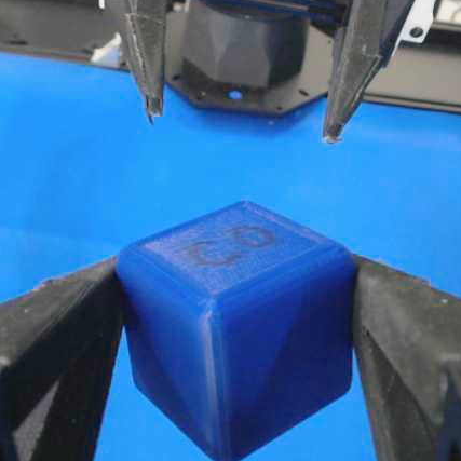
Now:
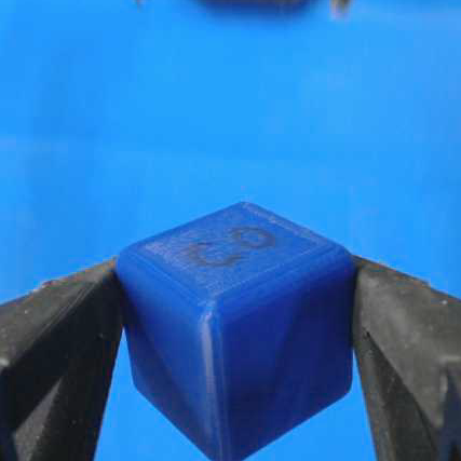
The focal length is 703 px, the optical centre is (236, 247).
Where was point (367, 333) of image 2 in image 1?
on the gripper
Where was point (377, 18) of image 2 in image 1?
[363, 140]
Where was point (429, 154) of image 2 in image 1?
[410, 270]
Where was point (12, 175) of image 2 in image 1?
[8, 269]
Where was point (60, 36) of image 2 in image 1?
[64, 139]
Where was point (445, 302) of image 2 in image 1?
on the gripper
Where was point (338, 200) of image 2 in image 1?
hidden
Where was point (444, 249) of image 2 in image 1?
hidden
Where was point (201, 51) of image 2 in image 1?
[197, 160]
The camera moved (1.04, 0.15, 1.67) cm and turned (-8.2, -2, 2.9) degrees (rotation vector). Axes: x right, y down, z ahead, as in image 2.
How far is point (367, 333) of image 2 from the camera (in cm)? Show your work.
Same point in image 1: it moves with the camera, so can't triangulate
Depth by eye ≈ 12.9 cm
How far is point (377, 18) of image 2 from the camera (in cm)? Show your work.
Same point in image 1: (363, 140)
Lens distortion: small
Without the rotation = (363, 140) rotated by (8.2, 2, -2.9) degrees = (385, 26)
Disparity in x = 385 - 377 = 8 px, too small to triangulate
Depth by eye ≈ 64.5 cm
